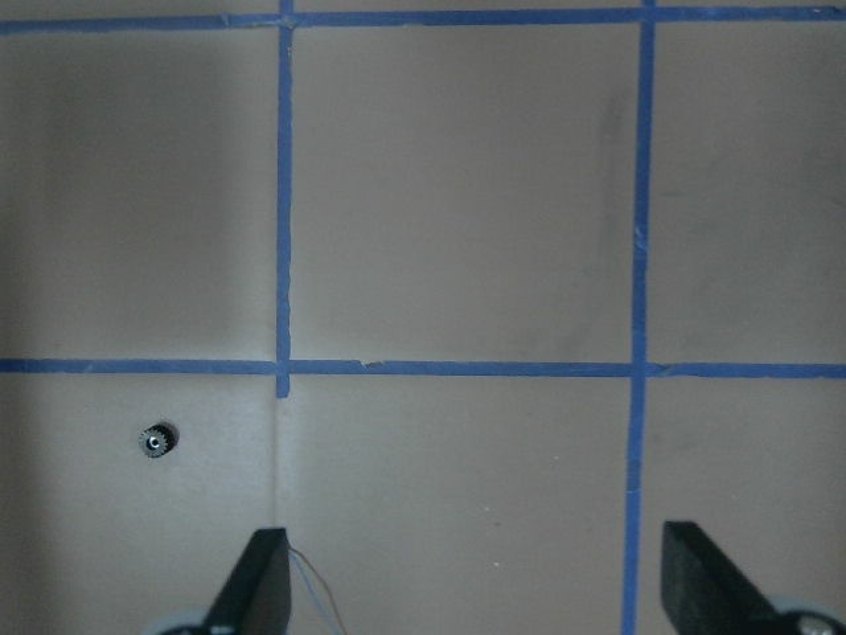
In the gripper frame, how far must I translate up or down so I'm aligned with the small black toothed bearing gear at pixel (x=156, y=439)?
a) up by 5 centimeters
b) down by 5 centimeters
b
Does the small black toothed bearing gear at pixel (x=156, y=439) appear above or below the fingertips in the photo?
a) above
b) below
a
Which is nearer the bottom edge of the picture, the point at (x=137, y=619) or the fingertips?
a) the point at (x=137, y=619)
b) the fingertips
a
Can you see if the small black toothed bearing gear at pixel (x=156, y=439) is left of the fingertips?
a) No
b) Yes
b
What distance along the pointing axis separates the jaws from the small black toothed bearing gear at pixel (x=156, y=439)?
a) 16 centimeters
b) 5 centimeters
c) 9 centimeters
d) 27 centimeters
d
